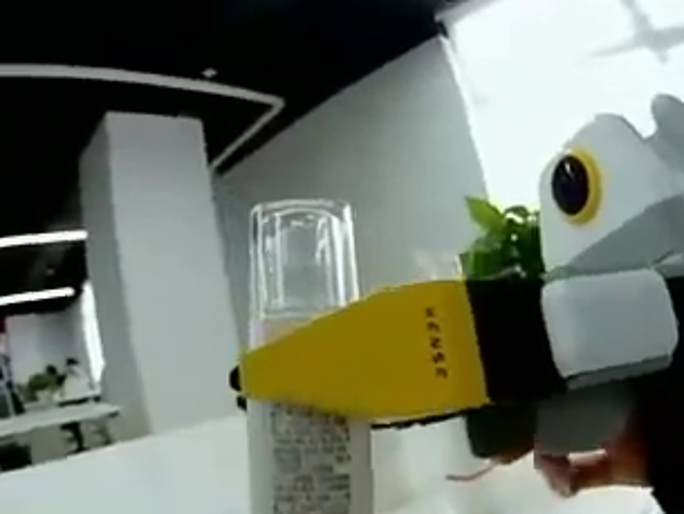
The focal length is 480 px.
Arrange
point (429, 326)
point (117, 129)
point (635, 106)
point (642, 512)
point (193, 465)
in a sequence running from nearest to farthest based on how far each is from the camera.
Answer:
point (429, 326) < point (642, 512) < point (193, 465) < point (635, 106) < point (117, 129)

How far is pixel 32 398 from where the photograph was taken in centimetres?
391.4

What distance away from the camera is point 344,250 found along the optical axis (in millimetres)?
122

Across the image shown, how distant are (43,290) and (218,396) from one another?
3.086 metres

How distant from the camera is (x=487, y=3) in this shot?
2.438 m

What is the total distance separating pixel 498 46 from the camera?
2424 millimetres

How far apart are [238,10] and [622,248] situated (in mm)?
2796

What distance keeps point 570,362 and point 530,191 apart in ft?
8.150

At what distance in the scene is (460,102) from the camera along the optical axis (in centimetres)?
260.7

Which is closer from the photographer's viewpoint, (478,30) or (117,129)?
(478,30)

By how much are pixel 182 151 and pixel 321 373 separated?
3280 millimetres

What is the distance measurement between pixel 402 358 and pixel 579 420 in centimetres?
5.6

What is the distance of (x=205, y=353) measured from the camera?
2.822 meters

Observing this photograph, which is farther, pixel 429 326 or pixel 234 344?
pixel 234 344

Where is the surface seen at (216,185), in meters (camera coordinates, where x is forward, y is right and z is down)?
(4.452, -1.189, -0.719)

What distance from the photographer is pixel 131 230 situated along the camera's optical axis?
8.875 feet

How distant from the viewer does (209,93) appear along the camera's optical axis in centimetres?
304.6

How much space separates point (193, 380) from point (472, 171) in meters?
2.048

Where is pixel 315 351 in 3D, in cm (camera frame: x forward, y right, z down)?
(8.7, -0.5, 1.8)

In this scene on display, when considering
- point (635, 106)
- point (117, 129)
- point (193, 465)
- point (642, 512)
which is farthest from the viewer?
point (117, 129)

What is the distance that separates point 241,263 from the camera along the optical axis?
4175 millimetres

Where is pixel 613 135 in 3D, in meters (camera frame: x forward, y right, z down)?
(0.148, 0.097, -0.048)

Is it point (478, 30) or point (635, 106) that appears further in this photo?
point (478, 30)
